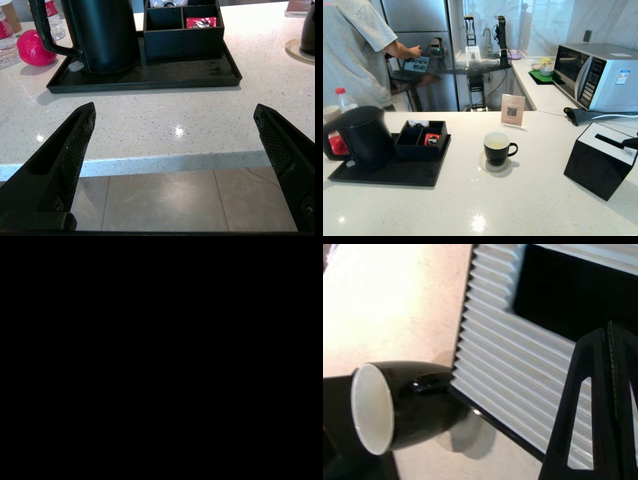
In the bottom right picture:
Which is closer: the black cup near (408, 415), the spot at pixel (464, 328)?
=> The spot at pixel (464, 328).
Which is closer: the spot at pixel (609, 323), the spot at pixel (428, 373)?
=> The spot at pixel (609, 323).
Which is closer: the spot at pixel (611, 267), the spot at pixel (421, 247)?
=> The spot at pixel (611, 267).
Which is closer: the spot at pixel (622, 433), the spot at pixel (573, 267)?
=> The spot at pixel (622, 433).
